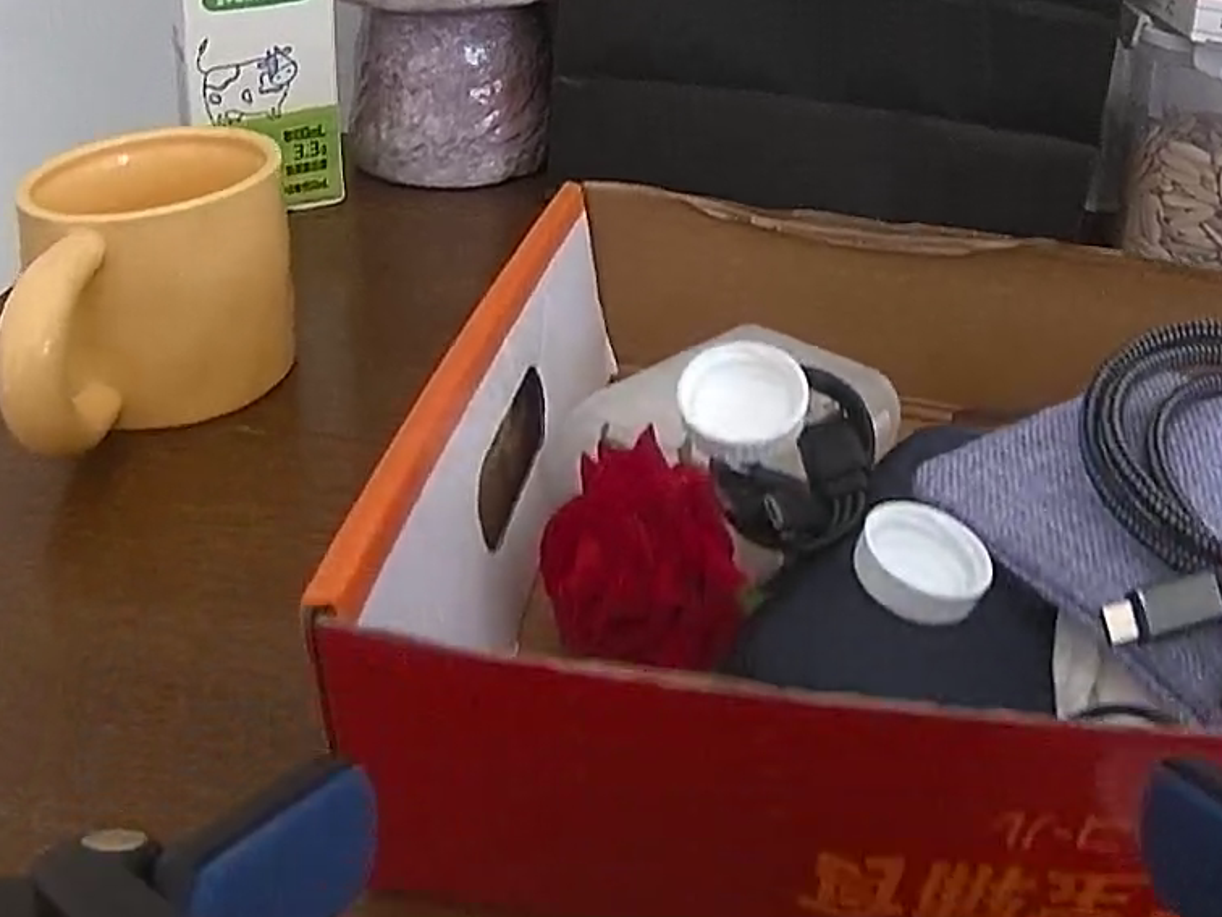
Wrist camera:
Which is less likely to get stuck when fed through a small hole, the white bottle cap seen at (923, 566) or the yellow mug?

the white bottle cap

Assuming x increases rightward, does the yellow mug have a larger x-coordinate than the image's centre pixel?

no

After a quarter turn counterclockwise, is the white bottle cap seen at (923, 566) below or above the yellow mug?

above

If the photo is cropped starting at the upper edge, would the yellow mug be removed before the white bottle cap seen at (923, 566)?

yes

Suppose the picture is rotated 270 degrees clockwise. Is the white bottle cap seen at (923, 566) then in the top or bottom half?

top

